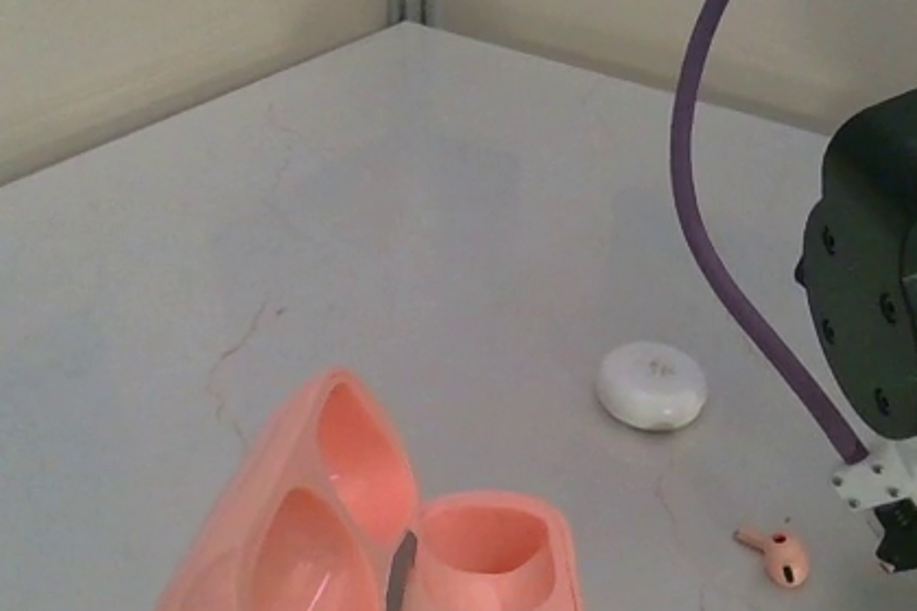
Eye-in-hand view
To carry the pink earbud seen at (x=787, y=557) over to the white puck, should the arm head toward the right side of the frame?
no
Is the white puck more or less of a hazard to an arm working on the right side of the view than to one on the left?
more
